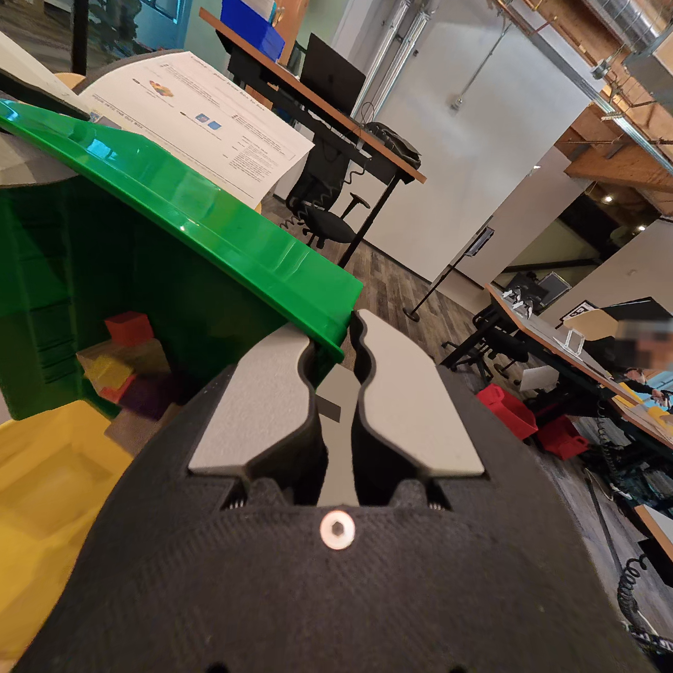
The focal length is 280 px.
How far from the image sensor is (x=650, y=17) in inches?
78.10

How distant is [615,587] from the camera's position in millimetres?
1868

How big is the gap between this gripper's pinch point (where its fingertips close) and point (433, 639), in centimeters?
11.8

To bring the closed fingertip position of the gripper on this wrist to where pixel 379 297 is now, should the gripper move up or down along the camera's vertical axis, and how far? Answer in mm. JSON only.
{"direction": "up", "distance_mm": 453}

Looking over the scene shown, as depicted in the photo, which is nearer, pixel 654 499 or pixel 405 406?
pixel 405 406

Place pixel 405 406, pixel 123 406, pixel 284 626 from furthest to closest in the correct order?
1. pixel 123 406
2. pixel 405 406
3. pixel 284 626

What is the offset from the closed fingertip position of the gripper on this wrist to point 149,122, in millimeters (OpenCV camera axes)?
(-287, -318, 290)

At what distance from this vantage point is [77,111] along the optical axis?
0.132m

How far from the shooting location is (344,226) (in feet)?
8.135

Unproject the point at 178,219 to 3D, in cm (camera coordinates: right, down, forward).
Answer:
(-6.4, -4.7, 11.3)

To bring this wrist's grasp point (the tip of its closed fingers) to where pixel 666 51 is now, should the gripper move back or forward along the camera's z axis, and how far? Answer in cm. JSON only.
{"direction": "forward", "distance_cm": 187.0}

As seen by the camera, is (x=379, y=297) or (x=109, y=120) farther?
(x=379, y=297)

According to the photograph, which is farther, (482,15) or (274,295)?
(482,15)

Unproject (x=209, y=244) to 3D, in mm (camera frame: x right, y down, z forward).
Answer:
(-50, -36, 112)

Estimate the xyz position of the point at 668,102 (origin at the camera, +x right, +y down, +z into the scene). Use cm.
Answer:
(270.1, -190.2, 229.9)

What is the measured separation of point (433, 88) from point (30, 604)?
16.052ft

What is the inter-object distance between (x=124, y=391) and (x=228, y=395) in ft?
0.736

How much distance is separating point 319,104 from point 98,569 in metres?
1.690

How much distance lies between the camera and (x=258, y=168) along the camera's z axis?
484 mm

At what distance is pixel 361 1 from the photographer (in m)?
2.755

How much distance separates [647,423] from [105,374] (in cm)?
350.9

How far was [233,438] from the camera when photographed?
2.70 inches

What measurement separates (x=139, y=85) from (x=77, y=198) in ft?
1.426

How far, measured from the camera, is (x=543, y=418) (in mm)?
2778

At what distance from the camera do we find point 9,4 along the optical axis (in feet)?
11.777

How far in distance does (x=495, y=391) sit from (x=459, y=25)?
4067 millimetres

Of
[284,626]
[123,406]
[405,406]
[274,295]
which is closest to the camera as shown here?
[284,626]
